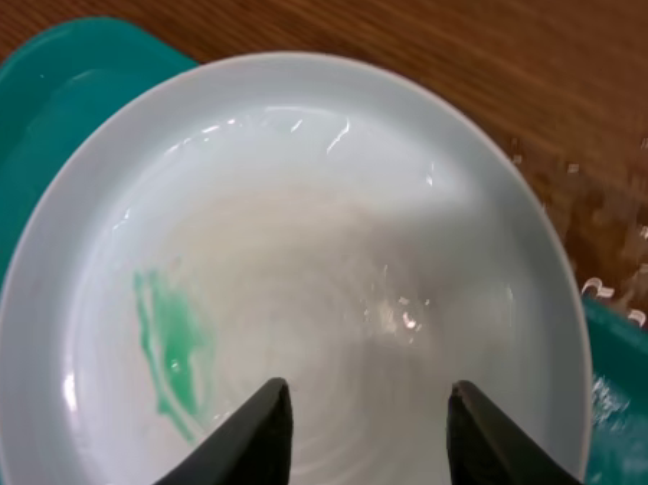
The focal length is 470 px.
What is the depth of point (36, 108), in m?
0.207
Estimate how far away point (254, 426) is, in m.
0.072
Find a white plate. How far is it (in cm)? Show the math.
Pixel: (287, 215)
Edges: (7, 274), (569, 274)
Size in the image = 569 - 7 = 562 px
True size ≈ 18.8 cm
Distance = focal length * true size / size in the image = 470 * 18.8 / 562 = 15.7 cm
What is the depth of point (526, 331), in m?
0.145
